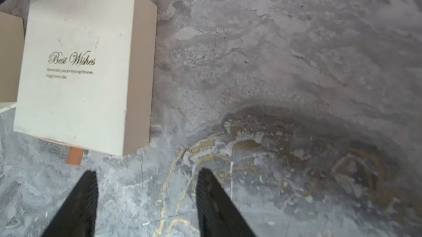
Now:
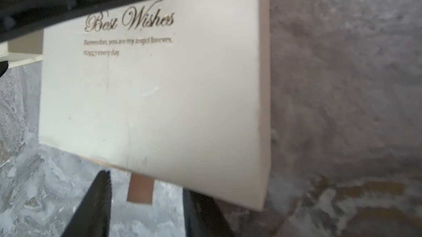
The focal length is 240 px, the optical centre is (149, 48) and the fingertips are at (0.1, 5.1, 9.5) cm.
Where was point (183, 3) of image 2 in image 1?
[100, 54]
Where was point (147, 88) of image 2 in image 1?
[79, 98]
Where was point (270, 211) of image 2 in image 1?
[162, 173]
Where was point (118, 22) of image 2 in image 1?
[67, 60]
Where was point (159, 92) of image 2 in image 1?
[85, 100]
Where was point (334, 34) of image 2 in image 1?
[180, 68]
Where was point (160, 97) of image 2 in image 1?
[85, 102]
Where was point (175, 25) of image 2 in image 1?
[95, 65]
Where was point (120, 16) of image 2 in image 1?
[68, 56]
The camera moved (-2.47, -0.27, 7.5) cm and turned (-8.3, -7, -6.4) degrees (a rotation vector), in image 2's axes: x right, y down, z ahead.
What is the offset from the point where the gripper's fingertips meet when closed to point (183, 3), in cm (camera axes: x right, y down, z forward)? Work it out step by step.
Same point in image 1: (100, 54)
Lens distortion: small
With the camera's turn undone = (100, 54) rotated by (8.3, 7, 6.4) degrees = (131, 15)
Disparity in x = 131 - 183 = -52 px
Pixels from centre = 131 - 149 = -18 px
Depth = (focal length × move right - pixels from centre × move ahead) / disparity = (240 × (-2.47) - (-18) × 7.5) / (-52) = (-592.8 - (-135)) / (-52) = -457.8 / (-52) = 8.8 cm
Right of the camera ≈ 1.3 cm
Down from the camera ≈ -1.5 cm
Offset = (right, down, depth) - fingertips = (1.3, -1.5, 8.8) - (0.1, 5.1, 9.5) = (1.2, -6.6, -0.7) cm
Between the fingers? no
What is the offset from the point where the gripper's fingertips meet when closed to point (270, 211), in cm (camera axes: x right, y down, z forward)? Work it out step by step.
Same point in image 1: (162, 173)
Lens distortion: small
With the camera's turn undone = (162, 173) rotated by (8.3, 7, 6.4) degrees = (178, 135)
Disparity in x = 178 - 270 = -92 px
Pixels from centre = 178 - 149 = 29 px
Depth = (focal length × move right - pixels from centre × move ahead) / disparity = (240 × (-2.47) - 29 × 7.5) / (-92) = (-592.8 - 217.5) / (-92) = -810.3 / (-92) = 8.8 cm
Right of the camera ≈ 4.5 cm
Down from the camera ≈ 5.6 cm
Offset = (right, down, depth) - fingertips = (4.5, 5.6, 8.8) - (0.1, 5.1, 9.5) = (4.4, 0.5, -0.7) cm
Between the fingers? maybe
